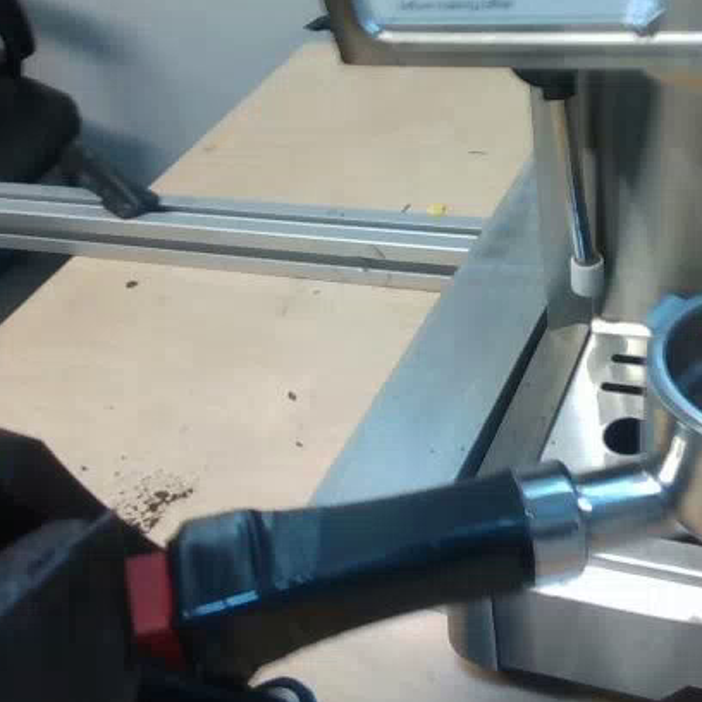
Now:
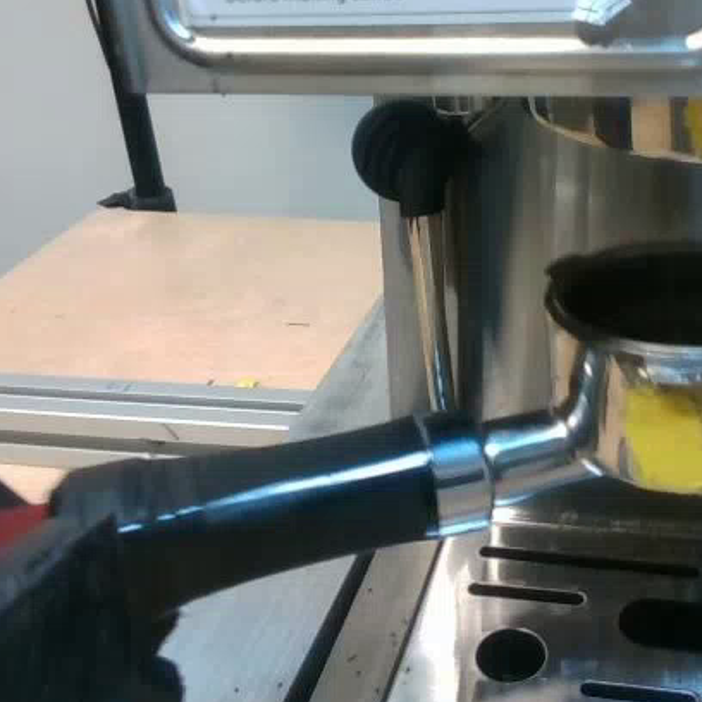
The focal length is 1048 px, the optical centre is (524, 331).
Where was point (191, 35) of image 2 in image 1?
[380, 29]
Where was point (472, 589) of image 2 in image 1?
[604, 386]
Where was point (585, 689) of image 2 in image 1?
hidden
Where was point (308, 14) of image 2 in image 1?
[453, 18]
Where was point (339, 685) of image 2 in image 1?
[503, 450]
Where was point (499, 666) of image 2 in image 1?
[620, 444]
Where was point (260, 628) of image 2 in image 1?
[447, 408]
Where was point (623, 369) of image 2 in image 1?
moved
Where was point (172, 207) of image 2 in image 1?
hidden
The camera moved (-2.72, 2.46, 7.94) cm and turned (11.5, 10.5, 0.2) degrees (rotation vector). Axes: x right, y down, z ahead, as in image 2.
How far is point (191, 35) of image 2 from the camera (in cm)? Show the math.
In image 1: (380, 29)
Lens distortion: small
Without the rotation = (380, 29) rotated by (-11.5, -10.5, -0.2) degrees = (185, 241)
Parallax in y = 241 − 35 = 206 px
Pixels from centre = 241 − 331 = -90 px
Depth = (focal length × move down − pixels from centre × move ahead) / parallax = (1048 × 2.46 − (-90) × 7.94) / 206 = (2578.08 − (-714.6)) / 206 = 3292.68 / 206 = 16.0 cm
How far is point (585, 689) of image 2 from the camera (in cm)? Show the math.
In image 1: hidden, so can't triangulate
Depth by eye ≈ 27.5 cm
